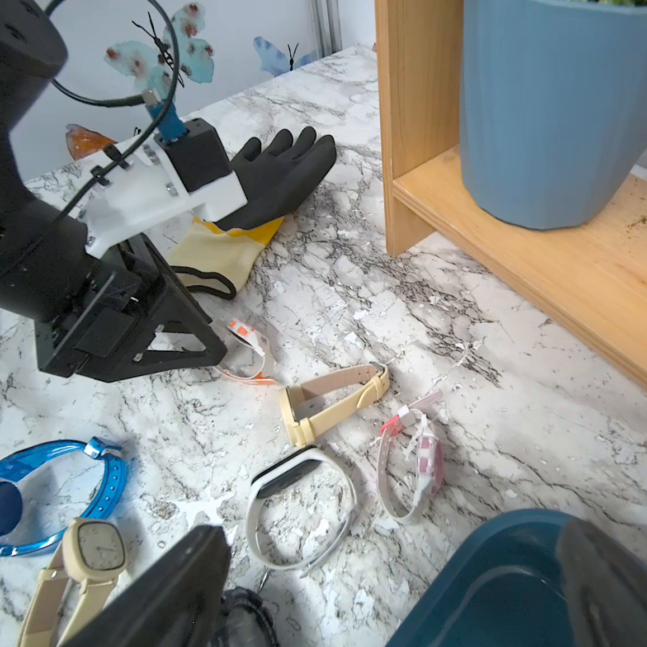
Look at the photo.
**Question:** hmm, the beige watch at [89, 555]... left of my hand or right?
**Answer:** To bring the tool in line with the beige watch at [89, 555], nudge it left.

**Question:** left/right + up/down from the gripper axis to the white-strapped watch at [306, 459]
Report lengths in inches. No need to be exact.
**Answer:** To center the white-strapped watch at [306, 459] on the tool axis, the gripper moves 2 inches to the left and 3 inches down.

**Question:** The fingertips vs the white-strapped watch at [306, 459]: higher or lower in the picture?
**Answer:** The fingertips are lower in the picture.

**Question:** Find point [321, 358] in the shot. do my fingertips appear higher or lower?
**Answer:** In the shot, the fingertips appear lower than point [321, 358].

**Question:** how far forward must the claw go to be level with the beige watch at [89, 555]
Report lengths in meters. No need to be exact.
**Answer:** Depth-wise, along the approach, the beige watch at [89, 555] lies in front of the fingers by 0.07 meters.

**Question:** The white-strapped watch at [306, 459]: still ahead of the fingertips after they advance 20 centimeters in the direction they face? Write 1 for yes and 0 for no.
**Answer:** 0

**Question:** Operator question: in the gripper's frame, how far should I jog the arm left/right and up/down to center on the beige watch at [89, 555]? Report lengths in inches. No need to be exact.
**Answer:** To center the beige watch at [89, 555] on the tool axis, the gripper moves 6 inches to the left and 4 inches down.

